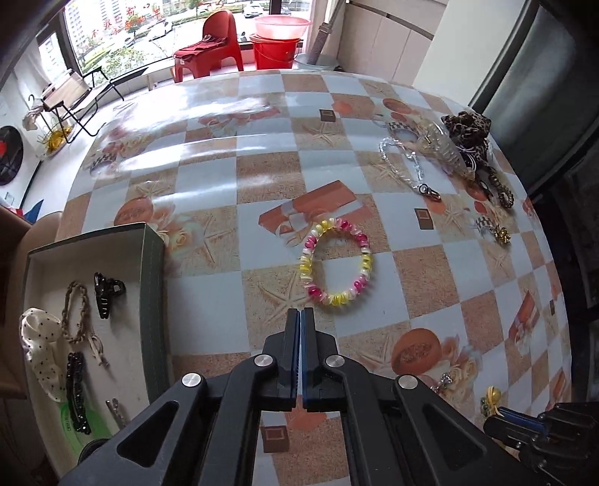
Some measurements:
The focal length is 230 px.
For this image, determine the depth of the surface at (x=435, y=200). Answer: 232 millimetres
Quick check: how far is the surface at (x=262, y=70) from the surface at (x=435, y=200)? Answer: 337 millimetres
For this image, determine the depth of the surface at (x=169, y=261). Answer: 178 millimetres
